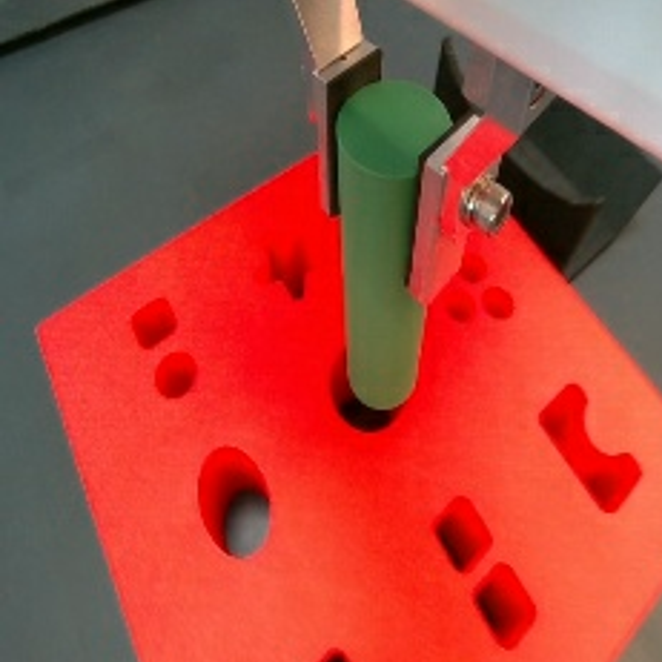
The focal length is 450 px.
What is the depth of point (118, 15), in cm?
37.9
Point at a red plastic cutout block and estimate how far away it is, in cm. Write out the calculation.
Pixel: (247, 394)
Edges: (126, 619), (603, 327)
Span in pixels = sqrt((603 - 126)^2 + (619 - 327)^2) = 559 px
Actual span ≈ 22.8 cm
Depth = focal length * actual span / span in pixels = 450 * 22.8 / 559 = 18.4 cm
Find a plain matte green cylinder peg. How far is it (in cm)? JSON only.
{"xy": [382, 133], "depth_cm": 12.2}
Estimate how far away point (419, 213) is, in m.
0.12
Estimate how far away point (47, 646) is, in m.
0.20
